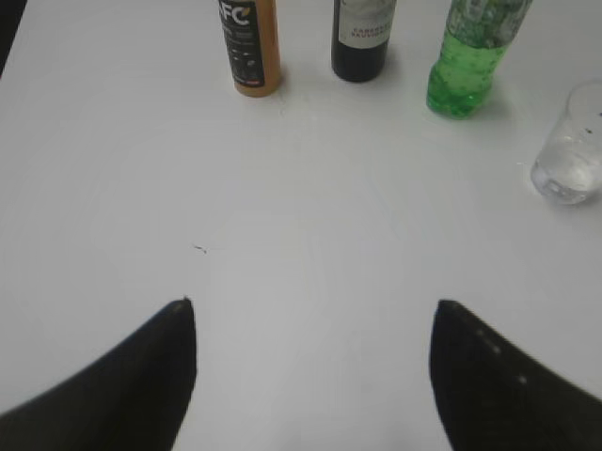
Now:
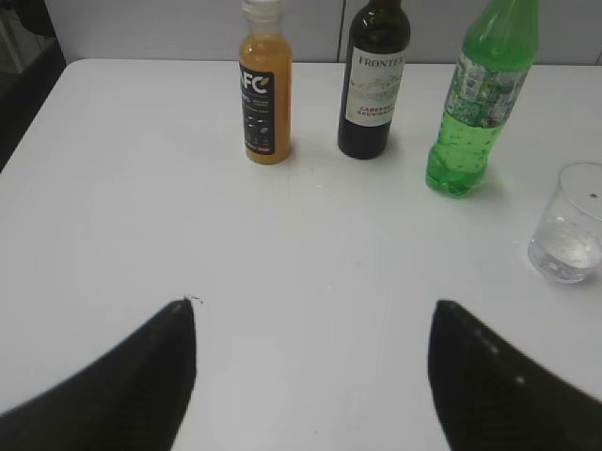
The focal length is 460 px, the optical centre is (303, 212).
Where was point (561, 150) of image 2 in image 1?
[571, 53]
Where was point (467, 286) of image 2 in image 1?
[469, 215]
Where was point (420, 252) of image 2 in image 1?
[421, 183]
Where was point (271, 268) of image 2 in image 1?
[272, 213]
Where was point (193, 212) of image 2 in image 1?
[187, 159]
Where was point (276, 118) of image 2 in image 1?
[262, 50]
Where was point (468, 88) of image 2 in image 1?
[473, 7]
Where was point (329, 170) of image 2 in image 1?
[324, 98]
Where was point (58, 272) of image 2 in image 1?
[62, 234]
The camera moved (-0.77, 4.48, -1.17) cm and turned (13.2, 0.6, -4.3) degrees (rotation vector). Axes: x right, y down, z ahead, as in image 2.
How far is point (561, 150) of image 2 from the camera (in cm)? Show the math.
Match in image 1: (571, 53)
Lens distortion: small
Corrected for the turn = (571, 53) rotated by (-13.2, -0.6, 4.3) degrees = (559, 184)
Shift in y = 184 - 150 = 34 px
Pixels from centre = 184 - 212 = -28 px
Depth = (focal length * move down - pixels from centre * move ahead) / shift = (460 * 4.48 - (-28) * (-1.17)) / 34 = (2060.8 - 32.76) / 34 = 2028.04 / 34 = 59.6 cm
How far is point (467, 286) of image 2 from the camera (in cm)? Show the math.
Match in image 1: (469, 215)
Lens distortion: small
Corrected for the turn = (469, 215) rotated by (-13.2, -0.6, 4.3) degrees = (464, 336)
Shift in y = 336 - 286 = 50 px
Pixels from centre = 336 - 212 = 124 px
Depth = (focal length * move down - pixels from centre * move ahead) / shift = (460 * 4.48 - 124 * (-1.17)) / 50 = (2060.8 - (-145.08)) / 50 = 2205.88 / 50 = 44.1 cm
